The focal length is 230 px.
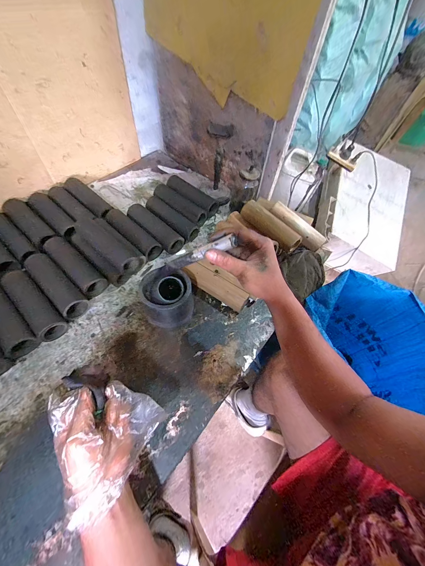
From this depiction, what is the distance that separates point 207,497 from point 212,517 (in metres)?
0.050

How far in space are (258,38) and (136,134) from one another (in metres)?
0.464

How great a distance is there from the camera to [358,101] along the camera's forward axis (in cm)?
116.1

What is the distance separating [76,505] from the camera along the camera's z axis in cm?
26.1

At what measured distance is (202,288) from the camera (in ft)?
1.804

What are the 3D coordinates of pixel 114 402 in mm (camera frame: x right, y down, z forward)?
(-137, 168, 318)

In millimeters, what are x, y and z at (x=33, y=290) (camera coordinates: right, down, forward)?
(-393, 17, 502)

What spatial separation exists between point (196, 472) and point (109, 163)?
1.092 meters

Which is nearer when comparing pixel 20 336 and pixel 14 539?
pixel 14 539

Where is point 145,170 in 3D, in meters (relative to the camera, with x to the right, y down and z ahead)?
(-0.238, -0.400, 0.812)

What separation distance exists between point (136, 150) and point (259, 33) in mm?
505

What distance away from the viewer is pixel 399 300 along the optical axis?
20.10 inches

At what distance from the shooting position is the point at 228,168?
73.8cm

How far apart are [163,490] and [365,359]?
749 millimetres

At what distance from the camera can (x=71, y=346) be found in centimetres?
47.5

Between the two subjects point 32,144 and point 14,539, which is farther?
point 32,144

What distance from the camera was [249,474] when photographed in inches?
31.18

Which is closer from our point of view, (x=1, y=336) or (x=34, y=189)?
(x=1, y=336)

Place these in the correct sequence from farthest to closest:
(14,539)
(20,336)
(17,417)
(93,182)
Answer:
(93,182) → (20,336) → (17,417) → (14,539)

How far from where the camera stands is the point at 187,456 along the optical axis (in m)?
0.799

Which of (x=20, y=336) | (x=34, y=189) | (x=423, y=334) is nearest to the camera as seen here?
(x=20, y=336)

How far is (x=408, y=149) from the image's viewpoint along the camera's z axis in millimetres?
1450

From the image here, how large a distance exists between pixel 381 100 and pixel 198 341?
5.894 feet
